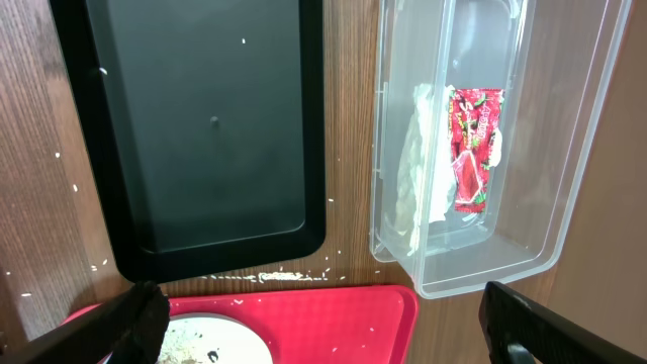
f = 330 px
Prompt: As the wrist camera sees it, which direction, right or left, brings the gripper toward contact with the red wrapper?
a) left
b) right
Response: b

Prompt: To tow the black tray at pixel (x=196, y=71) further from the centre of the photo, which side of it should the rope be tied to, left or right?
a) left
b) right
Response: a

Prompt: Looking through the wrist camera, on which side of the gripper would you not find the red wrapper: right or left?
a) left
b) right
Response: a

Prompt: To look directly at the black tray at pixel (x=196, y=71), should a person facing the camera head-on turn right or left?
a) left
b) right
Response: b

